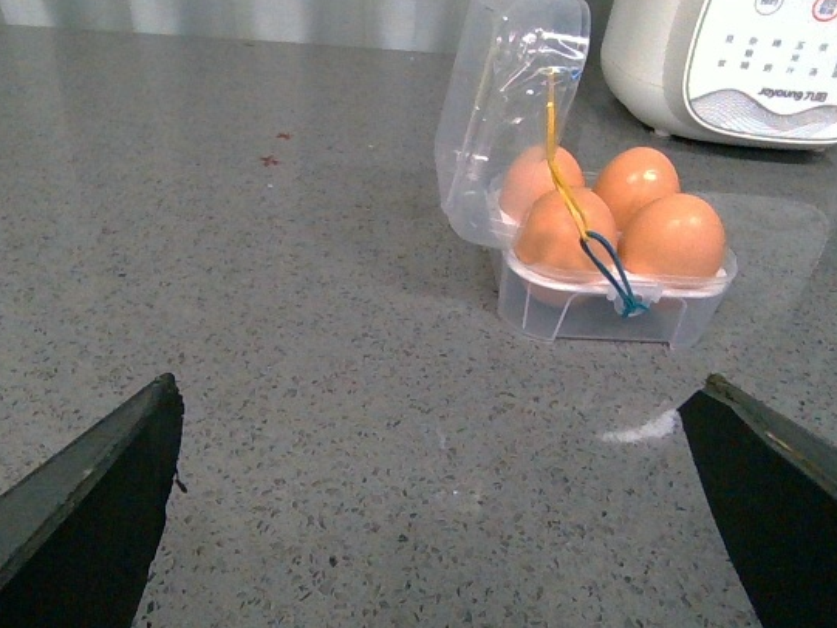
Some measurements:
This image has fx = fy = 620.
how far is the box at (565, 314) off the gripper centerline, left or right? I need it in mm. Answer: 71 millimetres right.
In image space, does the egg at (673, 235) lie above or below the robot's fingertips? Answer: Above.
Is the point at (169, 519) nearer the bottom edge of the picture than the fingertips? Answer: Yes.
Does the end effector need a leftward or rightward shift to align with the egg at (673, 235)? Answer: Right.
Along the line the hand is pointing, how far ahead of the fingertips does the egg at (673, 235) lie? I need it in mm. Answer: 144 millimetres.
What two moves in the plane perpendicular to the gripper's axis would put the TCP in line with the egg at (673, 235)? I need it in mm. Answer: 111 millimetres right / 44 millimetres down.
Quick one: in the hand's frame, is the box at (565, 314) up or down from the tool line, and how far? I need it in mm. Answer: 79 millimetres down.
